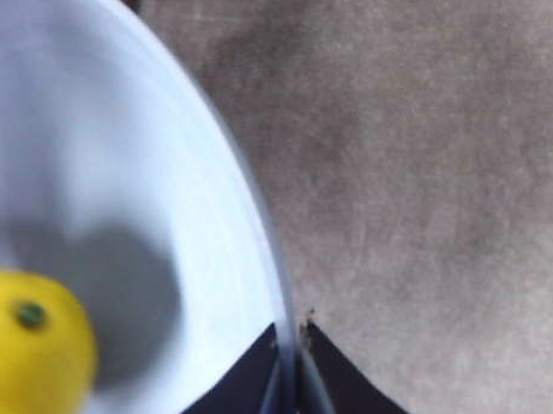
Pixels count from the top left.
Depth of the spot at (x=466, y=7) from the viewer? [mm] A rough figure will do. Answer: ~234 millimeters
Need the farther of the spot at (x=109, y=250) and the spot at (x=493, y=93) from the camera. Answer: the spot at (x=493, y=93)
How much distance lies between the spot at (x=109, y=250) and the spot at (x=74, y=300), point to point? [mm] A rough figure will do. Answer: ~19 millimeters
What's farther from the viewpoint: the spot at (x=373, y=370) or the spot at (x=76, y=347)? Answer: the spot at (x=373, y=370)
